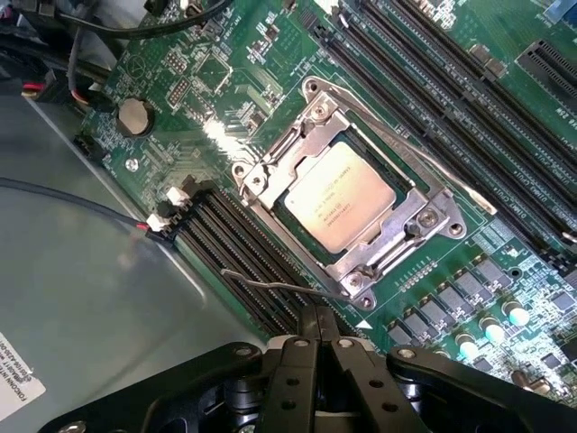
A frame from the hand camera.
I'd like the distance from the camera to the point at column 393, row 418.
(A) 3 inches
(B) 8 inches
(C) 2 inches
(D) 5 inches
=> (A)
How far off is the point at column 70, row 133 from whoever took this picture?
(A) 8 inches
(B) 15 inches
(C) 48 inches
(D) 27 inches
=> (A)
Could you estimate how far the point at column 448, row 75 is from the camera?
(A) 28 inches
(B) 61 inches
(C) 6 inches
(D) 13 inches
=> (C)
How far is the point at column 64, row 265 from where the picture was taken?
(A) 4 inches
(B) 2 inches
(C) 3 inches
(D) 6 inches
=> (D)
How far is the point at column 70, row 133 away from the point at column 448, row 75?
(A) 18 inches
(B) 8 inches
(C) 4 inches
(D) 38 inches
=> (B)
